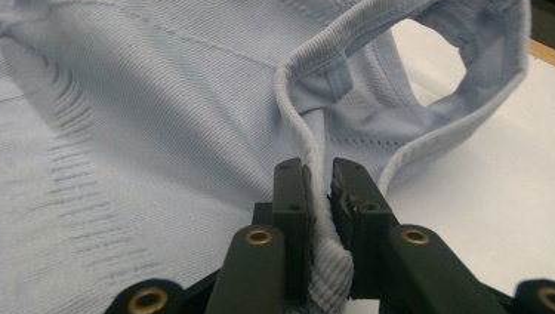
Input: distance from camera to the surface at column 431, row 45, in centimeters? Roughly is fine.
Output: 28
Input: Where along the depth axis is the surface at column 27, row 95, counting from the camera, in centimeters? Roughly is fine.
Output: 17
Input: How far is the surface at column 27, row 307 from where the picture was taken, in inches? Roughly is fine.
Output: 4
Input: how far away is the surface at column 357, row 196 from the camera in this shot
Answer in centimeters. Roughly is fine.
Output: 8
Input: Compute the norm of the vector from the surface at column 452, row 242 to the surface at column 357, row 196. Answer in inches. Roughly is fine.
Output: 4
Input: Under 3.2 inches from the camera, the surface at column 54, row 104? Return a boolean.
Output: false
